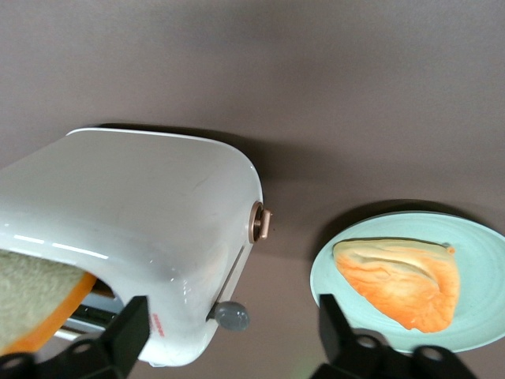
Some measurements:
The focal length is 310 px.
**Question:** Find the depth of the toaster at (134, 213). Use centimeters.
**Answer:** 19.1

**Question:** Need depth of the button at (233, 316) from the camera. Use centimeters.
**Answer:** 19.5

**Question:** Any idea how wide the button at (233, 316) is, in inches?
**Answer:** 1.0

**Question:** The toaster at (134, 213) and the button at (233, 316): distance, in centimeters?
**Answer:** 9.1

